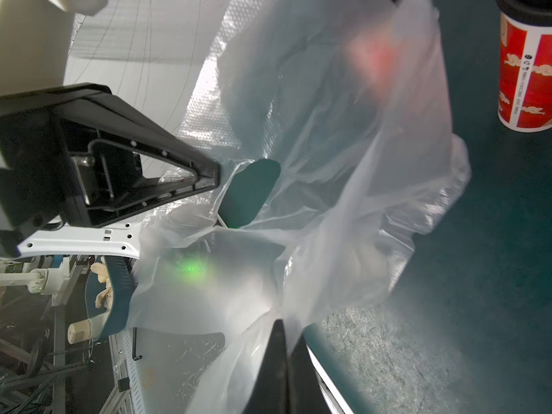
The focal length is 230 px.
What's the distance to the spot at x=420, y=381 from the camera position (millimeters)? 267 millimeters
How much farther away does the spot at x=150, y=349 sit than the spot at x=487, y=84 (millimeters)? 336 millimeters
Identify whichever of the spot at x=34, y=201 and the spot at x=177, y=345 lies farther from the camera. The spot at x=177, y=345
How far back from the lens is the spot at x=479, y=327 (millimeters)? 246 millimeters
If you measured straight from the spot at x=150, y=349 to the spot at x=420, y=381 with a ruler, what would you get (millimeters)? 633 millimeters
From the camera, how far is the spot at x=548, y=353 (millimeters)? 214 millimeters
